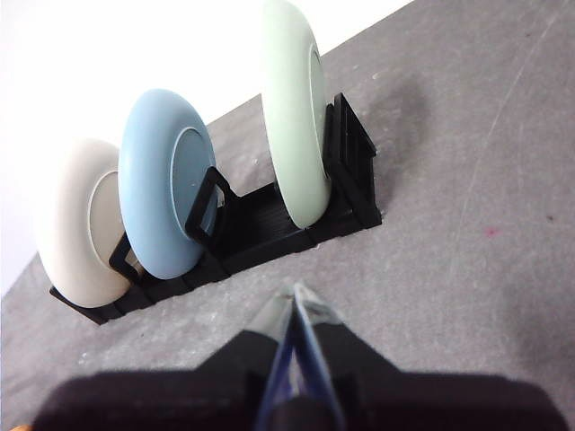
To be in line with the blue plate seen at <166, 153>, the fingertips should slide 11.5 cm left.
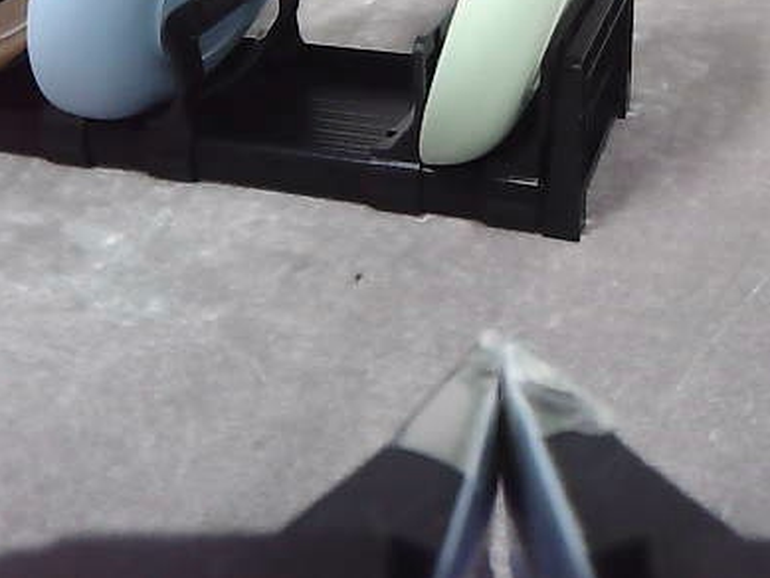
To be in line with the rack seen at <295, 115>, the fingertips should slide 10.3 cm left.
